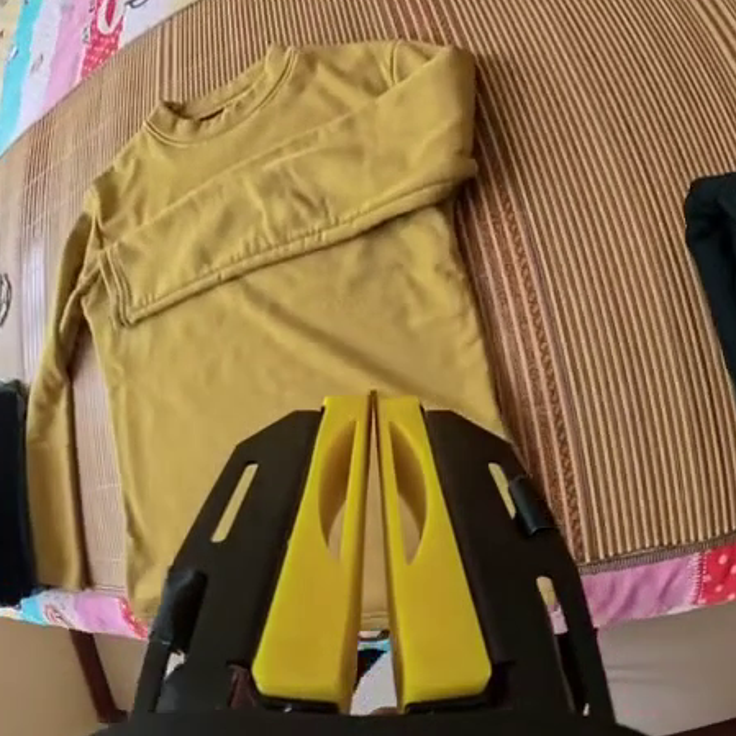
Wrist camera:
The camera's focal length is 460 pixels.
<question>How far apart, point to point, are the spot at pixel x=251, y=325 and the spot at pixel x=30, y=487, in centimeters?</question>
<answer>49.2 centimeters</answer>
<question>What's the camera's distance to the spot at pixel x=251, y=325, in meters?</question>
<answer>0.478 meters</answer>
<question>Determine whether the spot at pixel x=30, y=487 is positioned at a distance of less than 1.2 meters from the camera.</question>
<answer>Yep</answer>
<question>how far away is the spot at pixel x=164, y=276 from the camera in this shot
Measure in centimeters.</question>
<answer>51.9 centimeters</answer>
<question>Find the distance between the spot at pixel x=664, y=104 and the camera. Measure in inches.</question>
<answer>14.8 inches</answer>
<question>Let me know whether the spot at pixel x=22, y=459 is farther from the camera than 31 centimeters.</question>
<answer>Yep</answer>
